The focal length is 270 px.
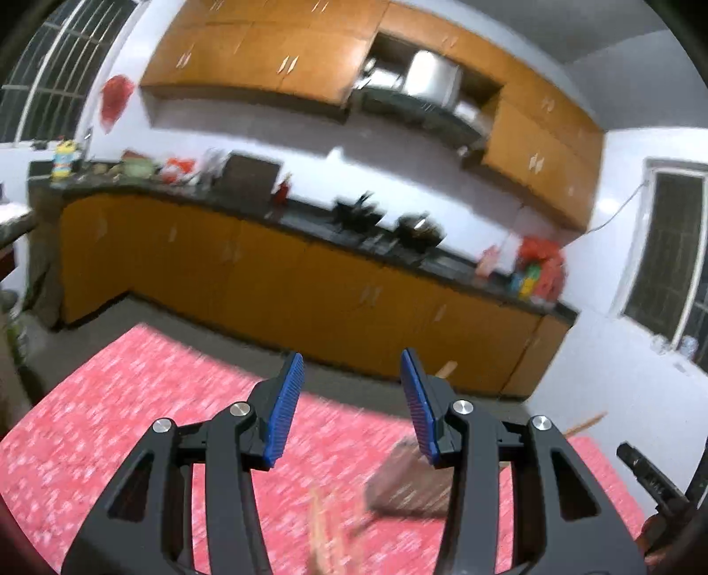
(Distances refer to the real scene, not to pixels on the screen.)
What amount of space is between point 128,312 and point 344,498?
1.69 m

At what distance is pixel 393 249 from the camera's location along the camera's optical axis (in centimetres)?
151.6

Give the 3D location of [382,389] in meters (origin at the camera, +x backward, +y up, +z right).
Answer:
(-1.547, -0.609, 0.172)

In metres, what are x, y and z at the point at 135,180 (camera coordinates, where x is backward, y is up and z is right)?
(-1.235, 0.686, -1.402)

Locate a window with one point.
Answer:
[663, 251]

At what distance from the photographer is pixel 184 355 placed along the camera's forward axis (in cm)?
40.6

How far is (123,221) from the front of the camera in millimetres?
1125

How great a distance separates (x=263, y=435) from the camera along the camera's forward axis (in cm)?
7.1

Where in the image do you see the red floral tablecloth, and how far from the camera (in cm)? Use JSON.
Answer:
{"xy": [133, 410], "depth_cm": 25.5}

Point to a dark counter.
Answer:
(310, 224)

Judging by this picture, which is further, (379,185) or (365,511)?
(379,185)

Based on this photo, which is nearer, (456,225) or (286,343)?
(286,343)

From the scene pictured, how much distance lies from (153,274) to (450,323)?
1.80 metres

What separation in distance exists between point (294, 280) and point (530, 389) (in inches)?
75.57

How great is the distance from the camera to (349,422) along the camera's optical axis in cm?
41.7

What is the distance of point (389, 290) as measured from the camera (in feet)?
4.65

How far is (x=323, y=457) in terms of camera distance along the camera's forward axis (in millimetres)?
331

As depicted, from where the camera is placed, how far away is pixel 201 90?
1.29 m

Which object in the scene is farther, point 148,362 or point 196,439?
point 148,362

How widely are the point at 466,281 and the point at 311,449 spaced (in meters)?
1.36

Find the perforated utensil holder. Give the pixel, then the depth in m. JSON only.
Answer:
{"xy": [406, 481], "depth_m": 0.234}
